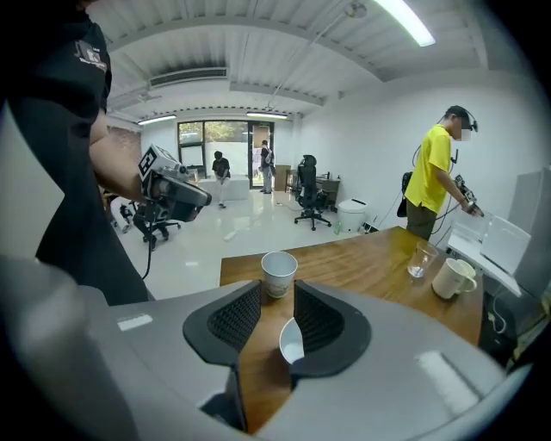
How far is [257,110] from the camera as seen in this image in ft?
11.987

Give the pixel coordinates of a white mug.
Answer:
(451, 278)

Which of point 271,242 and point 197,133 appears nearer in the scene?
point 271,242

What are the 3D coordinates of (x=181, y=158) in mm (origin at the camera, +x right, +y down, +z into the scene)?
(-3346, -1979, 3712)

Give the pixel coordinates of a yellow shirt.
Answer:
(436, 182)

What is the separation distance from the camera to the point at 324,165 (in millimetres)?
3173

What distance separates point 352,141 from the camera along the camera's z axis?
2.216 metres

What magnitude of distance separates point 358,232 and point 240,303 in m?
2.441

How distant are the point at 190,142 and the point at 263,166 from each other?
2775 mm

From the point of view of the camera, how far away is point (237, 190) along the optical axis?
3.390m

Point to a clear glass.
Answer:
(422, 258)

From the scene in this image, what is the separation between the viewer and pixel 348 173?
8.075 feet

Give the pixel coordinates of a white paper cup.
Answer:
(278, 272)

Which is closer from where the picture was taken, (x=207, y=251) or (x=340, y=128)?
(x=207, y=251)

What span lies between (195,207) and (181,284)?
1.243 m

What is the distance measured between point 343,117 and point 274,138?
263.3cm

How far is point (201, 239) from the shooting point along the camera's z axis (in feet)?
5.540

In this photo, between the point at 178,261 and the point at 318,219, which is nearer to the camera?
the point at 178,261

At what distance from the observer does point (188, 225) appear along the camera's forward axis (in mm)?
2046

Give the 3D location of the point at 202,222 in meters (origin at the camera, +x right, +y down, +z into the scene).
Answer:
(-1.344, 0.130, 2.157)

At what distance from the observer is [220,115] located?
344.2 cm
